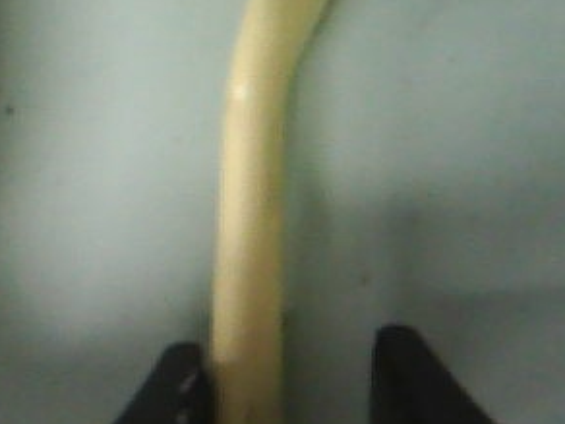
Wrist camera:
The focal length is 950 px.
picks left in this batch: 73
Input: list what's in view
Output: pale yellow tube-like object, two dark gripper tips, grey-green surface
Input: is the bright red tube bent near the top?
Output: it's bent there, but pale yellow, not red
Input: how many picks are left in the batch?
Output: 73 picks
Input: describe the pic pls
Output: A blurry close-up of a long pale yellow tube-like object on a grey-green surface, with two dark gripper tips at the bottom edge.
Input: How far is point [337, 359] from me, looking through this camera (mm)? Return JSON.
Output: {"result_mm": 121}
